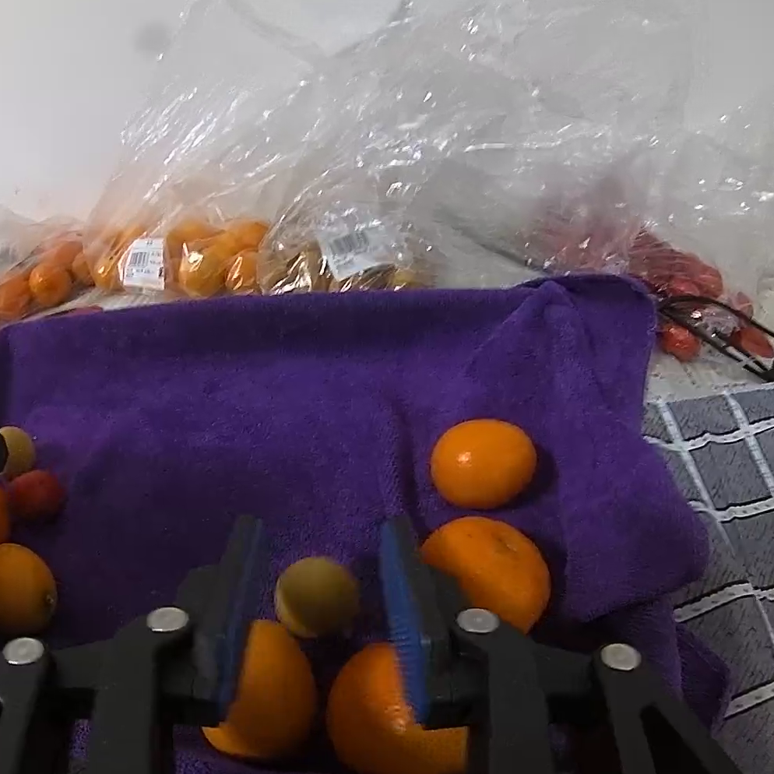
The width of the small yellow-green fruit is 24 millimeters.
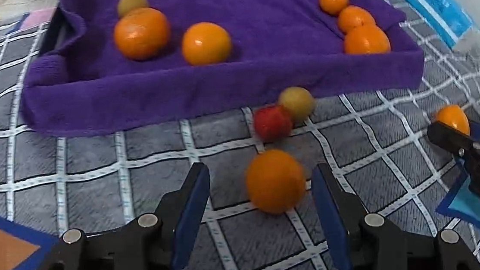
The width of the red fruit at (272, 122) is 24 millimeters.
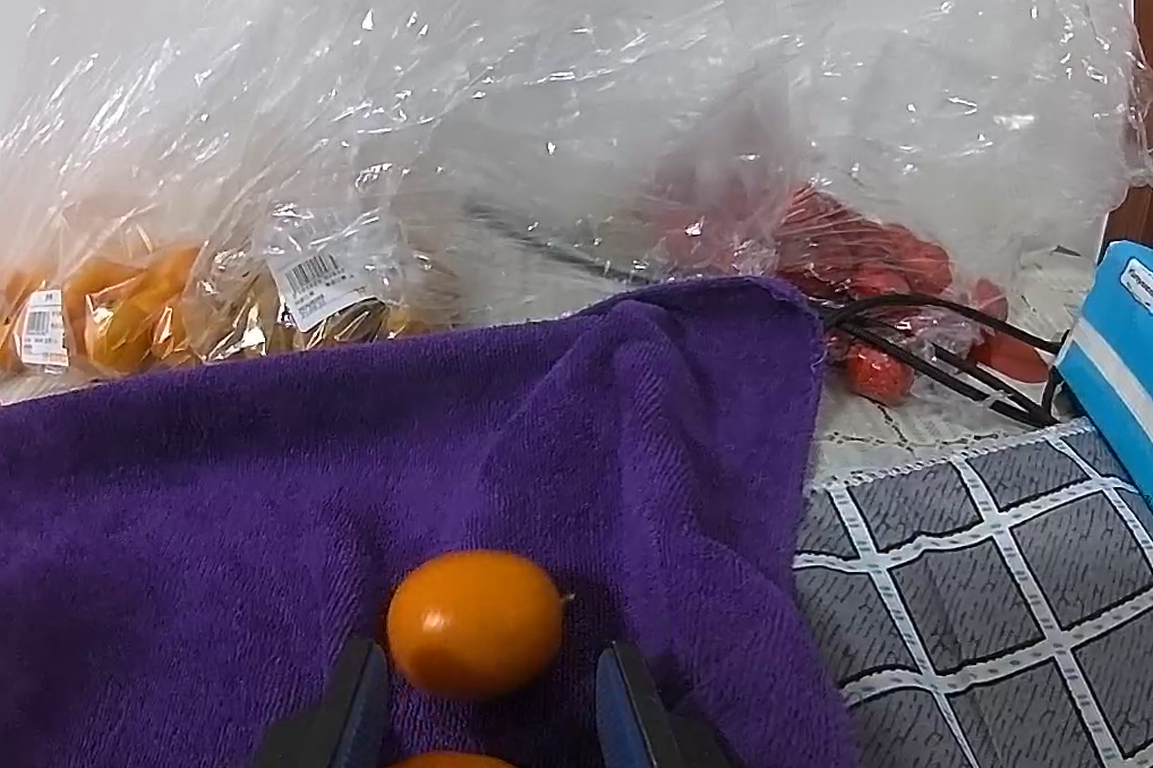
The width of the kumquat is 36 millimeters.
